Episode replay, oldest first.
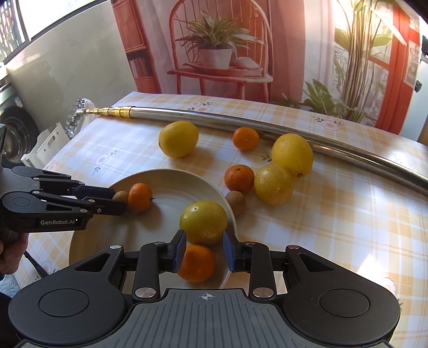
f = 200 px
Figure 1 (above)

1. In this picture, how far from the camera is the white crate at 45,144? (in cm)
87.8
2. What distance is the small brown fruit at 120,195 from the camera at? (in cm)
23.6
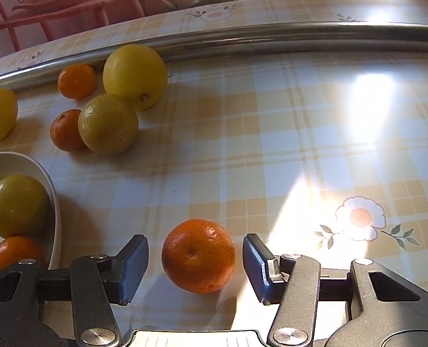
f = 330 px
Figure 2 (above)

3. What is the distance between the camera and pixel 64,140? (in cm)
24.1
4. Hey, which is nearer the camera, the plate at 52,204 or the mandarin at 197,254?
mandarin
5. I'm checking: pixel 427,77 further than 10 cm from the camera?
Yes.
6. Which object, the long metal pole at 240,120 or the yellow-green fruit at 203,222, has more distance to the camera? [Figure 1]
long metal pole
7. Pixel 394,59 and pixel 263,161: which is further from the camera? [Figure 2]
pixel 394,59
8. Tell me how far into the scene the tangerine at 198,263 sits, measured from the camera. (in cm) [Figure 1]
16.5
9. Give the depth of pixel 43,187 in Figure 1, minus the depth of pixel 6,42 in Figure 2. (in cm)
-57.7
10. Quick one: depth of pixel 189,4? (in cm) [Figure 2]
66.6
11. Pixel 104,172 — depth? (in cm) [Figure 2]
24.0
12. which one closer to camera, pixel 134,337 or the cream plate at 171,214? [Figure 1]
pixel 134,337
